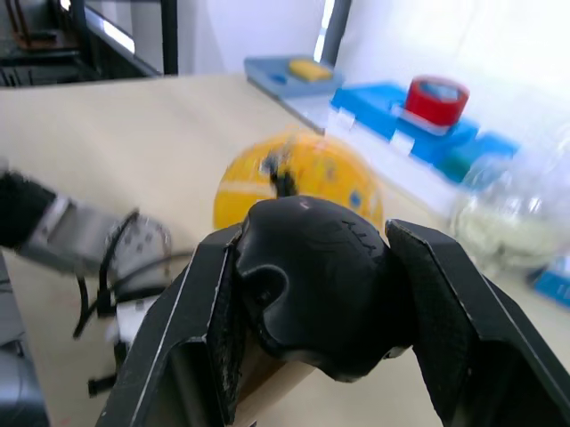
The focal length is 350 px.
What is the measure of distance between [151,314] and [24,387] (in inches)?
19.61

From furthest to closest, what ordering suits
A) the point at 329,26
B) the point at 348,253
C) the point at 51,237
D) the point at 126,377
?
the point at 329,26
the point at 51,237
the point at 348,253
the point at 126,377

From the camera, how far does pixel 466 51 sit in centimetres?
74.0

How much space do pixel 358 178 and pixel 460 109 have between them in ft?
1.221

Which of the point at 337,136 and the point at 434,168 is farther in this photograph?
the point at 337,136

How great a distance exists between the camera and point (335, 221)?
3.12 inches

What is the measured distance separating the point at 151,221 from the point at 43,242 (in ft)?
0.280

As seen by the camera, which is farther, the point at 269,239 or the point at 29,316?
the point at 29,316

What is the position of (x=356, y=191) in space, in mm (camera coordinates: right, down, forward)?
(59, -15, 291)

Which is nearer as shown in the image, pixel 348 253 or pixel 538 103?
pixel 348 253

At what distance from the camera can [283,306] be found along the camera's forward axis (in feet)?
0.221

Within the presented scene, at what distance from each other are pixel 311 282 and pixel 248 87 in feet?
2.607

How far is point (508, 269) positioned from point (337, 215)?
1.461ft

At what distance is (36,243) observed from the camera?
267 millimetres

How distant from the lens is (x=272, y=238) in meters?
0.075

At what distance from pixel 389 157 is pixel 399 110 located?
97 mm

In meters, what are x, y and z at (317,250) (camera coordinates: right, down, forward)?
(0.007, 0.009, 0.074)

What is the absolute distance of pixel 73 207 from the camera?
0.957 feet

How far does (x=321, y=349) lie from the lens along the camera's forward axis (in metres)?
0.065

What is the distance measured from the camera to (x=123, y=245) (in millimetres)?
295

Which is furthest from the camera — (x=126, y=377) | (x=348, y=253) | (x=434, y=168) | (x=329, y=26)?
(x=329, y=26)

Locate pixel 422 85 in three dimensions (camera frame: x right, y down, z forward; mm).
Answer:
(233, -211, 591)

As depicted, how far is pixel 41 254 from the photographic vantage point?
27.2 centimetres
